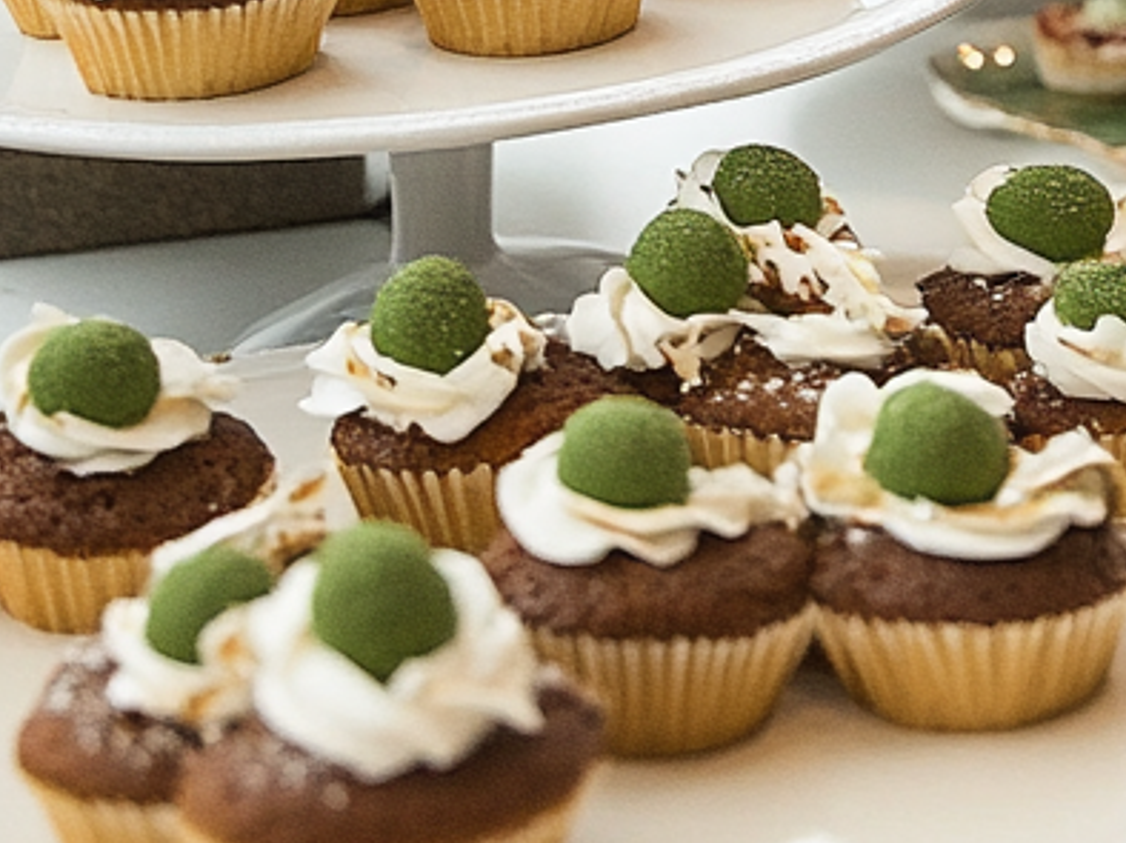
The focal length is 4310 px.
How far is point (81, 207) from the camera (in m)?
1.23
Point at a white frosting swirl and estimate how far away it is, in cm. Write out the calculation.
Position in the image: (958, 527)
Endpoints: (795, 455), (1115, 507)
Apparent size = sqrt((1115 - 795)^2 + (507 - 455)^2) = 324 px
True size: about 6.5 cm
Depth = focal length * true size / apparent size = 4310 * 6.5 / 324 = 86.5 cm
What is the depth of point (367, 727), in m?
0.76
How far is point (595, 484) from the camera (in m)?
0.84
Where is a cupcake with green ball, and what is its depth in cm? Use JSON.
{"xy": [384, 761], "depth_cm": 75.5}
